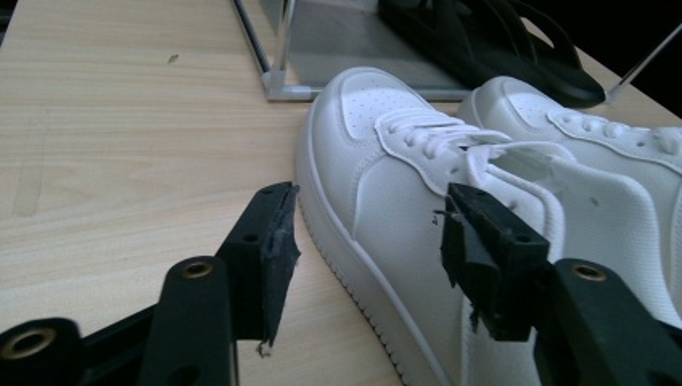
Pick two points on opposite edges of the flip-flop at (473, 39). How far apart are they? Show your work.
Actual span: about 24.4 cm
Opposite edges: (387, 23), (578, 60)
Apparent span = sqrt((578 - 387)^2 + (60 - 23)^2) = 195 px
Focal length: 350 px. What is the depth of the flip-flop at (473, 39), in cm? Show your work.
Depth = focal length * actual span / apparent span = 350 * 24.4 / 195 = 43.8 cm
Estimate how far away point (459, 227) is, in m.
0.091
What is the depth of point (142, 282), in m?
0.167
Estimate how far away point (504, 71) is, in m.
0.361
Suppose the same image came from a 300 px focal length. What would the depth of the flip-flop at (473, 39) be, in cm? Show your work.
Depth = focal length * actual span / apparent span = 300 * 24.4 / 195 = 37.5 cm
